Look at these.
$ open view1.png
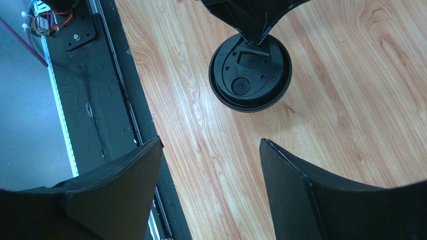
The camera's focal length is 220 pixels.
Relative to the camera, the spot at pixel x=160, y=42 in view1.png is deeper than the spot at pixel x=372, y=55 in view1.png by 0.071 meters.
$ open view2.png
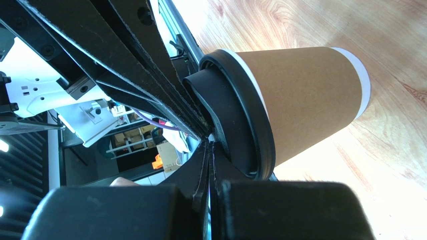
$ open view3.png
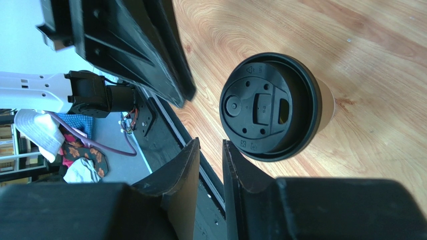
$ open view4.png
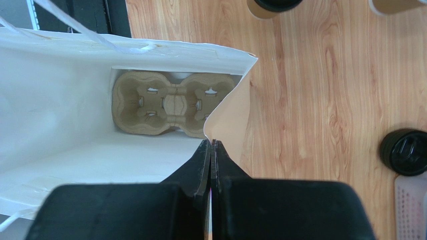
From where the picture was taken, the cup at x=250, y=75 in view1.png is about 0.219 meters away.
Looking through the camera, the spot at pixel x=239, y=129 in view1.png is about 0.324 meters away.
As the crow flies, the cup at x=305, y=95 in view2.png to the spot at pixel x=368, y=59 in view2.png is 0.063 meters.
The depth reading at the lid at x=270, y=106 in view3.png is 0.159 meters.
